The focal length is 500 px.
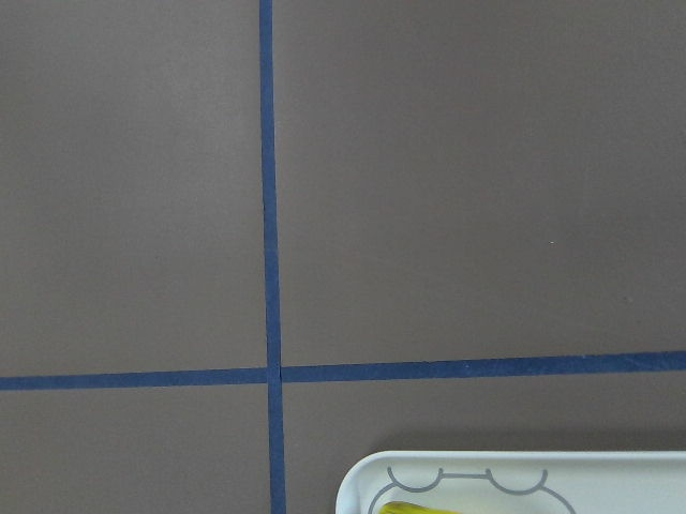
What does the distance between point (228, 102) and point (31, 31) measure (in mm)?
218

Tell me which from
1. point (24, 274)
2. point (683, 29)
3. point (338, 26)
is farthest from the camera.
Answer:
point (24, 274)

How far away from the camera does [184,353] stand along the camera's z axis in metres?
0.341

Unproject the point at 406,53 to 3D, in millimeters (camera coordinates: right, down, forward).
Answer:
(41, -135, 324)

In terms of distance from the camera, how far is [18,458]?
0.369 meters

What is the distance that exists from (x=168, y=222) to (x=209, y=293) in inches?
2.51

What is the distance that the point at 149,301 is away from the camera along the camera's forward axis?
1.164 feet

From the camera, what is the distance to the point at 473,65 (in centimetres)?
31.0

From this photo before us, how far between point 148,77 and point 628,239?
1.149 feet

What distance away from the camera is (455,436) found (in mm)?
282

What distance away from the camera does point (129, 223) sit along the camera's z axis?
1.212ft

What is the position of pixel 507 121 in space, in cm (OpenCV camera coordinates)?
(9.8, -8.3, 29.9)

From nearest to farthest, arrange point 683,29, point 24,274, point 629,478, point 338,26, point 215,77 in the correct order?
1. point 629,478
2. point 683,29
3. point 338,26
4. point 215,77
5. point 24,274

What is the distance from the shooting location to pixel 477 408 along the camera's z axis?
0.922 ft

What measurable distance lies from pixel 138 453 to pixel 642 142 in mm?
369

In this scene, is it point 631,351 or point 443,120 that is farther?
point 443,120

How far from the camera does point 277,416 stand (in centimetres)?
31.5

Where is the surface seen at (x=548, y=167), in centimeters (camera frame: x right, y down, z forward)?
(11.8, -5.3, 28.9)

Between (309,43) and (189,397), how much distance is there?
25.6cm

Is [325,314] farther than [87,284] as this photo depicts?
No

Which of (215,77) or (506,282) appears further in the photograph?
(215,77)

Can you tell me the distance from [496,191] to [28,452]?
1.245 feet

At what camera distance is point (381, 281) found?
1.010ft
